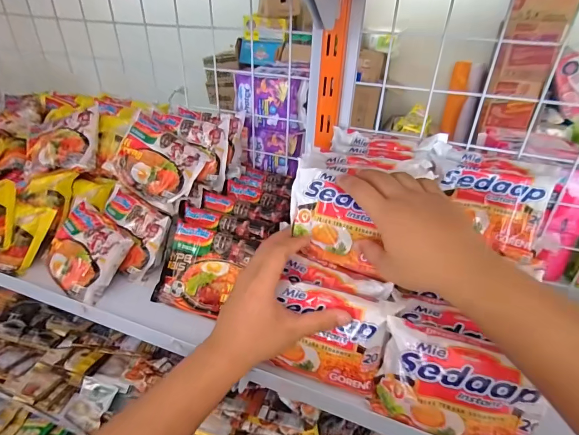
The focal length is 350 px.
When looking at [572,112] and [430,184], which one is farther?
[572,112]

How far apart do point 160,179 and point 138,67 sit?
232mm

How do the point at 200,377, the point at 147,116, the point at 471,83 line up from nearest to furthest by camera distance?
1. the point at 200,377
2. the point at 147,116
3. the point at 471,83

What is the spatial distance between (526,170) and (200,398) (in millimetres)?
445

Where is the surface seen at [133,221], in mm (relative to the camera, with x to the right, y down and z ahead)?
(-221, 6, 494)

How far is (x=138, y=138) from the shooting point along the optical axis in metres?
0.531

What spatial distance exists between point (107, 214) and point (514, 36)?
1933 millimetres

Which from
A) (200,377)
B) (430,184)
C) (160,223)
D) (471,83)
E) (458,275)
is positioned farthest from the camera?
(471,83)

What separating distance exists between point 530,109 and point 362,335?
6.097ft

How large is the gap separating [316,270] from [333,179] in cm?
9.9

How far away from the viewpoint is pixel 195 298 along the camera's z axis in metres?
0.426

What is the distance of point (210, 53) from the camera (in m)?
0.539

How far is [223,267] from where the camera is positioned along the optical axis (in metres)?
0.423

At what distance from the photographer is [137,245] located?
479 mm

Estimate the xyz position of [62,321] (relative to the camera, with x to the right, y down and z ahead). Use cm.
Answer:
(-51.4, 23.4, 78.6)

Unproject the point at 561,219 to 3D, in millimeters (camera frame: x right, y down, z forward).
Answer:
(368, 3, 471)

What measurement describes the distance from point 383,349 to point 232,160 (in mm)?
364

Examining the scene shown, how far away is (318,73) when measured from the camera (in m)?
0.468

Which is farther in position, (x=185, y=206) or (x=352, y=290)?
(x=185, y=206)

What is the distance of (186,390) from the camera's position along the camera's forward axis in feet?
0.983

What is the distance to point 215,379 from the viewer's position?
30.8 cm

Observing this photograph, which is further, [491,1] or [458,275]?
[491,1]

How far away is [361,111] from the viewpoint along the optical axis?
1990 millimetres
